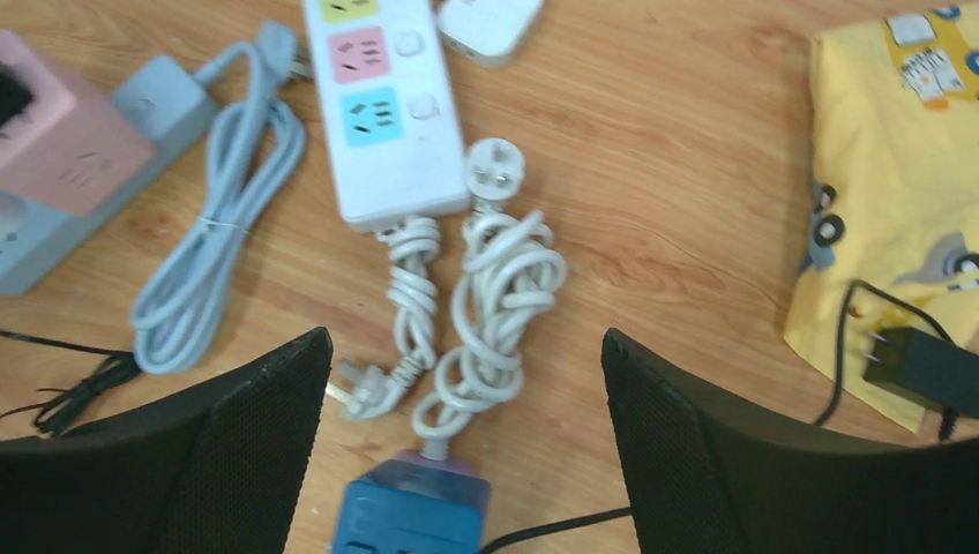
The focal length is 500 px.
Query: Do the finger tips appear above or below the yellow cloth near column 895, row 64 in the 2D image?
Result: below
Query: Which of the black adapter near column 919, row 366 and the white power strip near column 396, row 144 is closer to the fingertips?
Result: the white power strip
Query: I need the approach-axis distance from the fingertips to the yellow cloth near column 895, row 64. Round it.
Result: 0.20 m
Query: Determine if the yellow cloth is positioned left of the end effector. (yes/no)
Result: no
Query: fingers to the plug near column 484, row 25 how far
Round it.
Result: 0.25 m
